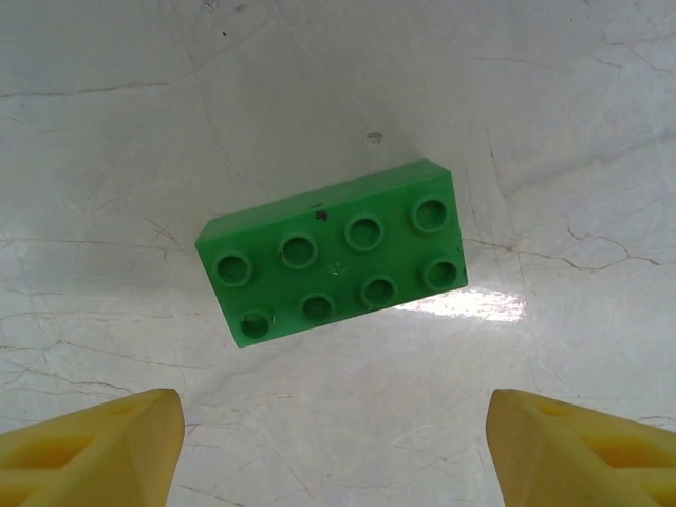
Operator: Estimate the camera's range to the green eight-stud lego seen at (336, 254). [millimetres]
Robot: 101
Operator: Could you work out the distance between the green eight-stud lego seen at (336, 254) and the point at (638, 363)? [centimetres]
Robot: 12.5
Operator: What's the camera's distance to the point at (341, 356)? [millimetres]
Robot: 136
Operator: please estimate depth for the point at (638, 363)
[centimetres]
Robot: 14.7
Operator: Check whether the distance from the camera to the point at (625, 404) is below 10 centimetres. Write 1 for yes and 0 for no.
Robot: 0
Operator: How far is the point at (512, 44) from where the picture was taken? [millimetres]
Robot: 106
